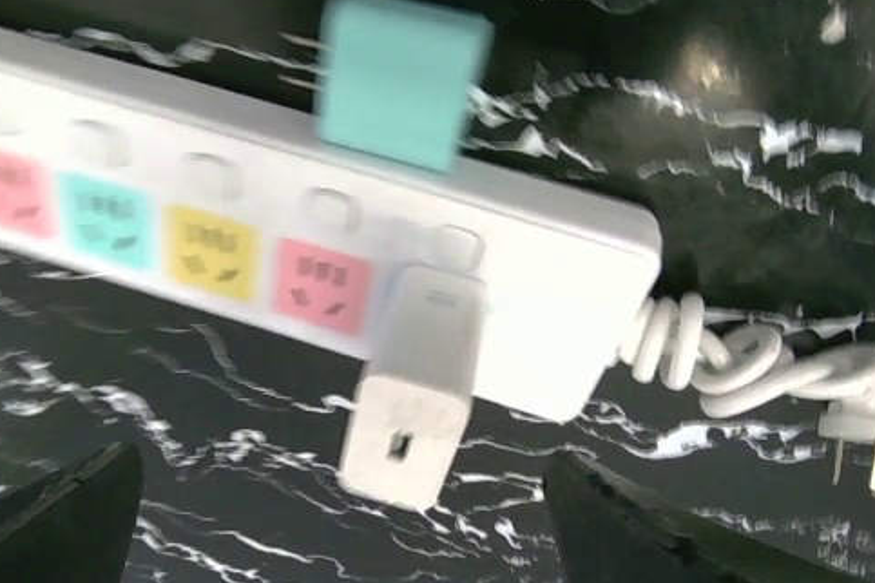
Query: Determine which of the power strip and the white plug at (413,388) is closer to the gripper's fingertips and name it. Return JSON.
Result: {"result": "white plug"}
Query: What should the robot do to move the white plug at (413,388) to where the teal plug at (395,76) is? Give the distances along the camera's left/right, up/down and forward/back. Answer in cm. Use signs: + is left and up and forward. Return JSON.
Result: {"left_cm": 0.4, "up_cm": 8.8, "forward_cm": 0.6}
